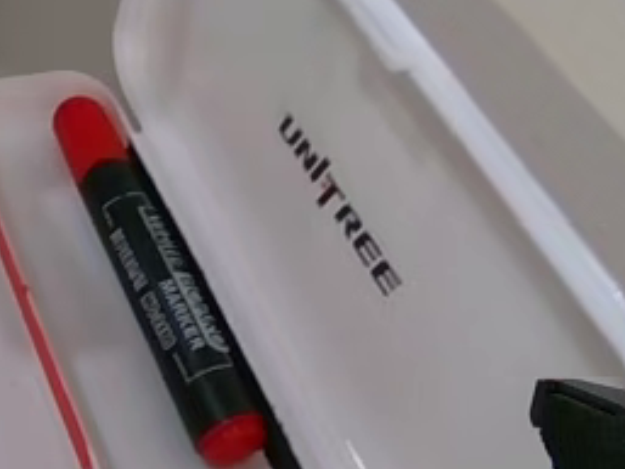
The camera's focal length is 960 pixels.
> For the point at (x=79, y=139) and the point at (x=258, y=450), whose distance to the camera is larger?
point at (x=79, y=139)
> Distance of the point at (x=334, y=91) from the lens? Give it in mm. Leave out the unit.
219
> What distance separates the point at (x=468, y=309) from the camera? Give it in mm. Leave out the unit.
193
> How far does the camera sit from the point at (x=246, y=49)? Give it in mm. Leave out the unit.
246
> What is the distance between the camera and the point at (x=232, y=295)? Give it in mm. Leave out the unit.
251
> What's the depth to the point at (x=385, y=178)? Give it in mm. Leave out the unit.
209
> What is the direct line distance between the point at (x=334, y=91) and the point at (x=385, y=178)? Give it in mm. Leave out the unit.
24
